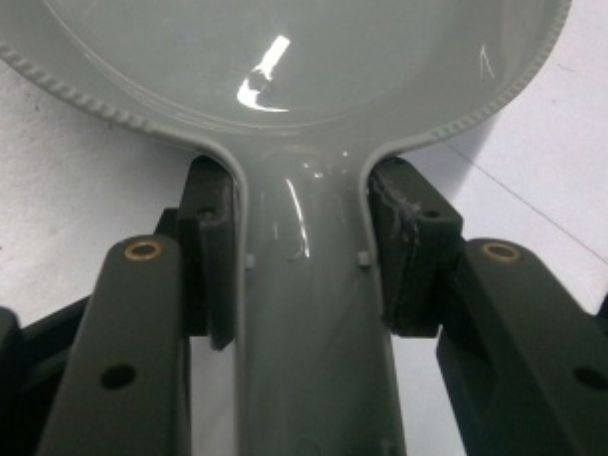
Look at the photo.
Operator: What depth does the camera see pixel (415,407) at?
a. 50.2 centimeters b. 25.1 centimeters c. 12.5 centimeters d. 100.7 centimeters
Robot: c.
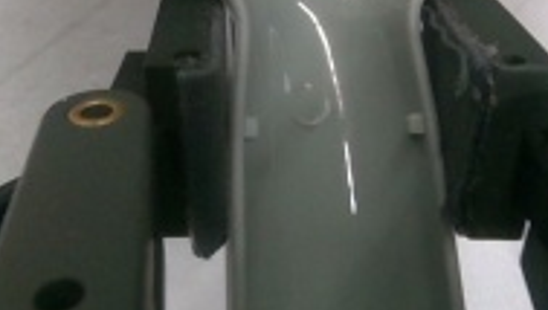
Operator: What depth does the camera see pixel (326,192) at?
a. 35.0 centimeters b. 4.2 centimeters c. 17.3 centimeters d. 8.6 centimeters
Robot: d.
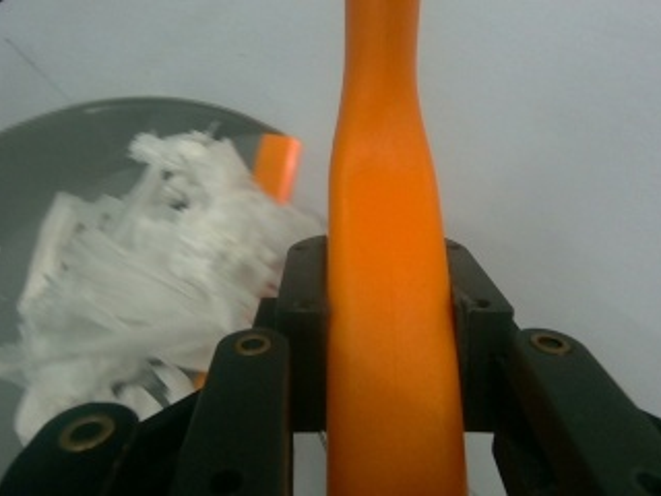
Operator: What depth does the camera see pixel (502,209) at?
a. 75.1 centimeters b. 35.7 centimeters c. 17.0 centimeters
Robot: c.
